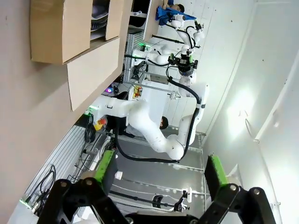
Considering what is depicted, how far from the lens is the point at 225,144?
3167 mm

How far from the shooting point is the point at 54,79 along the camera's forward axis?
0.44m

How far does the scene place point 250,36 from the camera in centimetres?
278.4

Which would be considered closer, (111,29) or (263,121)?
(111,29)

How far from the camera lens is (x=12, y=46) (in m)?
0.24

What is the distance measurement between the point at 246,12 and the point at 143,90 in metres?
2.71

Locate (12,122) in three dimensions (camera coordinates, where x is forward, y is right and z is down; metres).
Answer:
(0.299, -0.314, 0.020)

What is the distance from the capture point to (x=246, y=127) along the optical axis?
253.8 cm

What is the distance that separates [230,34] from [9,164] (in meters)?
3.71

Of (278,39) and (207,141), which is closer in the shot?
(278,39)

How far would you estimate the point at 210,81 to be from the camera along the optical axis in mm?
3496

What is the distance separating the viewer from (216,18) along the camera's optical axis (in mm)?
2774

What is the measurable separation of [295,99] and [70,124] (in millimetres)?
2292

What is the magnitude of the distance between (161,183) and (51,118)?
2.91 m

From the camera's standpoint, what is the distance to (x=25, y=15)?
0.24 m

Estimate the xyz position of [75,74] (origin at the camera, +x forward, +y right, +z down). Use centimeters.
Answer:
(36.2, -17.1, -9.4)

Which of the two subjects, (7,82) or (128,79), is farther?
(128,79)

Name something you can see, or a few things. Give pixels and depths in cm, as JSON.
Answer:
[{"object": "box", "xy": [61, 28], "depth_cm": 26.1}]
